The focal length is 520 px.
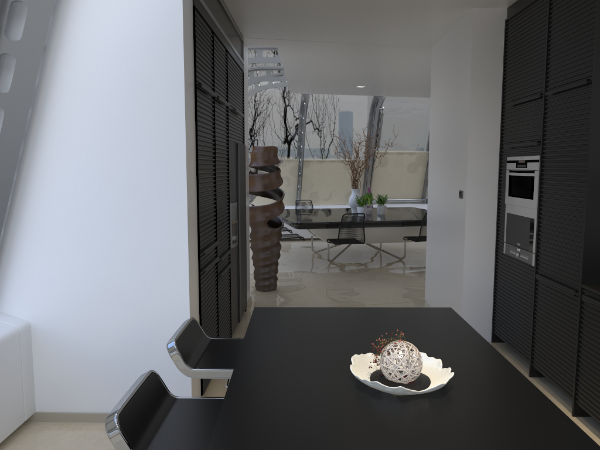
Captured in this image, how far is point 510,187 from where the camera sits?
4.27 meters

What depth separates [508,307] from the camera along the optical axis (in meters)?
4.34

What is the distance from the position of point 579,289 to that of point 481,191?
1513 millimetres

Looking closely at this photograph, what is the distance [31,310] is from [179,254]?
98cm

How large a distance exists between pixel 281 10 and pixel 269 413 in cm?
379

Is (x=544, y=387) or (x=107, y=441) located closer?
(x=107, y=441)

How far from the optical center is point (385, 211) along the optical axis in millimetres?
9487

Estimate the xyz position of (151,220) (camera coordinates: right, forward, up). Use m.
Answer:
(-0.88, 3.08, 0.03)

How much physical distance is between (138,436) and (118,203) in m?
1.80

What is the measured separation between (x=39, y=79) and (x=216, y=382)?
2327 millimetres

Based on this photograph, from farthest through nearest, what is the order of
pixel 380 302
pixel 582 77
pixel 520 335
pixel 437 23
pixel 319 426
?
pixel 380 302, pixel 437 23, pixel 520 335, pixel 582 77, pixel 319 426

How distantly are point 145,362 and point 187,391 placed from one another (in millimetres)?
313

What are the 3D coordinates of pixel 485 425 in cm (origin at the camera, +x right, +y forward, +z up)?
(51, 144, -56)

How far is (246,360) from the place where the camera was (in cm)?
193

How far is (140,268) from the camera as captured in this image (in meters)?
3.11

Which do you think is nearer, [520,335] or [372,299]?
[520,335]

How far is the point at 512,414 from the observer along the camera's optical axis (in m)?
1.51

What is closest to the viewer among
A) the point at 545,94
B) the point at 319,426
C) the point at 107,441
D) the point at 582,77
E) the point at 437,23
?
the point at 319,426

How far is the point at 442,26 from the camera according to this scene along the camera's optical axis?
495 cm

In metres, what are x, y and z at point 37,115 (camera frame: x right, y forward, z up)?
(-1.53, 3.02, 0.64)

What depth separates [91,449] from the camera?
2900 millimetres

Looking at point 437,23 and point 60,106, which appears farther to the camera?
point 437,23

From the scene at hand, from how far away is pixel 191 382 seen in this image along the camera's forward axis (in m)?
3.19
